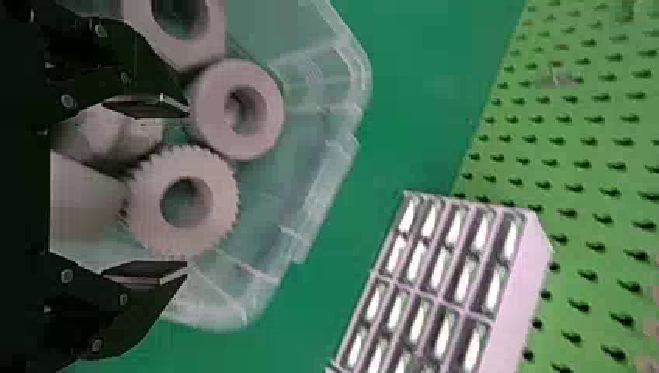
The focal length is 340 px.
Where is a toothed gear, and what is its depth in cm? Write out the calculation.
Pixel: (182, 241)
Edge pixels: (129, 202), (238, 202)
Size in pixels = 238 - 129 = 109 px
True size ≈ 9.8 cm
Distance = focal length · true size / size in pixels = 340 · 9.8 / 109 = 30.6 cm
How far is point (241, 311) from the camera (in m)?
0.27
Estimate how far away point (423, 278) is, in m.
0.53
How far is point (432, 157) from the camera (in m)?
0.69
